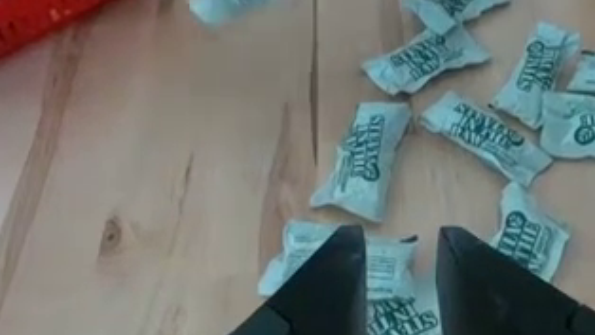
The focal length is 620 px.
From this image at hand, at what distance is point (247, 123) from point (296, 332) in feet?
0.710

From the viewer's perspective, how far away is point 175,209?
0.848 ft

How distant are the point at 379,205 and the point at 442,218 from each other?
25 millimetres

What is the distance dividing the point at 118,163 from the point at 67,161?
24 millimetres

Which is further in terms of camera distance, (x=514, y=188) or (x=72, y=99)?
(x=72, y=99)

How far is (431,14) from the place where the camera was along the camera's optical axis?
0.297m

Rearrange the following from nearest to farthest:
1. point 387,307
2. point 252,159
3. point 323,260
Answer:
point 323,260 < point 387,307 < point 252,159

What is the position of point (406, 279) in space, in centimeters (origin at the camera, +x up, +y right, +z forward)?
(-4.0, 3.9, 21.8)

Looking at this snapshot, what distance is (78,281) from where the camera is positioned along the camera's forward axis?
0.802ft

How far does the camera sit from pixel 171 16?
331 mm

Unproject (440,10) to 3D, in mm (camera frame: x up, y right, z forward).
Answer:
(78, 71, 298)

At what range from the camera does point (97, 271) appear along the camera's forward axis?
24.6 centimetres

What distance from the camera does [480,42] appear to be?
293 millimetres

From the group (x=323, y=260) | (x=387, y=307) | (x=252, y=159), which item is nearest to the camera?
(x=323, y=260)

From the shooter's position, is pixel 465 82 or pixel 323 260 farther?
pixel 465 82

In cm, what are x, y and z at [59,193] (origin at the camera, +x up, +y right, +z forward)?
(-1.1, -10.1, 27.0)

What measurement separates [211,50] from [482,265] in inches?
9.73

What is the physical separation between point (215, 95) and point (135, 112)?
38 mm

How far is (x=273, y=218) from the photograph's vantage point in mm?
250

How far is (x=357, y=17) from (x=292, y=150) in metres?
0.090

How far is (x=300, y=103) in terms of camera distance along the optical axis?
284 mm

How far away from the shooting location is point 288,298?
0.253ft
